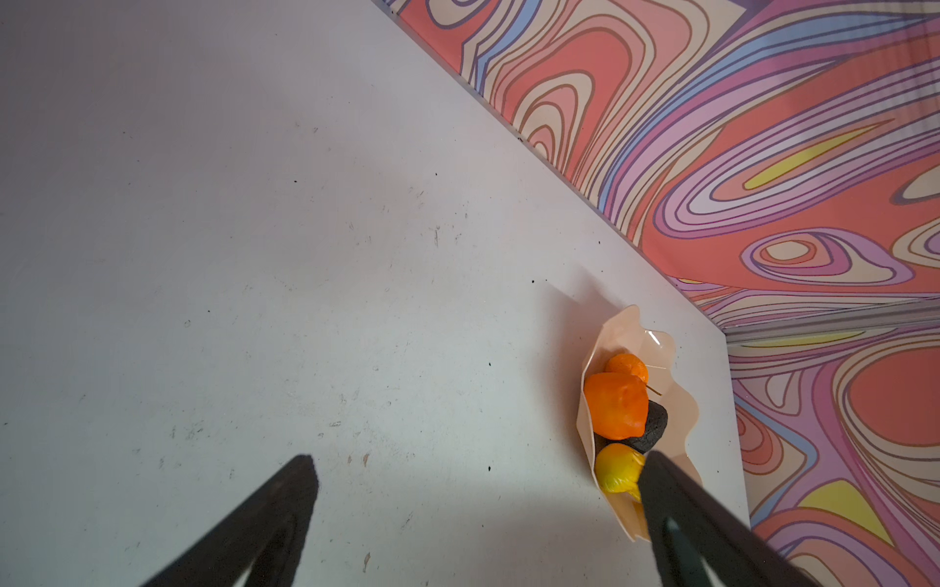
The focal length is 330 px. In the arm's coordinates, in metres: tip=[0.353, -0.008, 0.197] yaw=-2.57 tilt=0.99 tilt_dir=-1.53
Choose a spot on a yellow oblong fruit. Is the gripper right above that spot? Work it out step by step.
Yellow oblong fruit: pixel (618, 467)
Spot straight below the gripper: (307, 440)
Error right in the image ≈ 0.300 m
Error up in the image ≈ -0.037 m
Image right, in the arm's axes = (cos(yaw), sin(yaw)) = (cos(-2.57), sin(-2.57)) = (-0.841, -0.541)
Image up, in the arm's axes = (-sin(yaw), cos(yaw)) = (0.541, -0.841)
Move = error right × image right + error up × image up = 0.300 × (-0.841, -0.541) + (-0.037) × (0.541, -0.841) = (-0.272, -0.131) m
Goal = tip + move = (0.353, -0.008) + (-0.272, -0.131) = (0.081, -0.139) m
Length of the move = √((-0.272)² + (-0.131)²) = 0.302 m
Lined up (within 0.02 m)? 0.302 ≥ 0.02, so no
